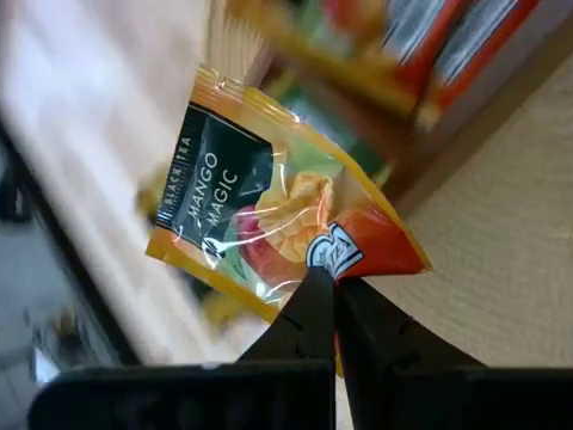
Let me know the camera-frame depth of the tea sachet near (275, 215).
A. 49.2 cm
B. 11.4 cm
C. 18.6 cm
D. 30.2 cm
B.
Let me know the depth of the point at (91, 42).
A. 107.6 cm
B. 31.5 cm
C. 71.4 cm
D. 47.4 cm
B.
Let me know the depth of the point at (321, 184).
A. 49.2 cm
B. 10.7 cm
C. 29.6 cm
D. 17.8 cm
B.
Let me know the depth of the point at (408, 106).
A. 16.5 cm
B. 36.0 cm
A.
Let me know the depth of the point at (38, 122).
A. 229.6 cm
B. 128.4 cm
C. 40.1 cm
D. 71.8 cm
C.
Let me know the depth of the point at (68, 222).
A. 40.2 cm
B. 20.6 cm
A.
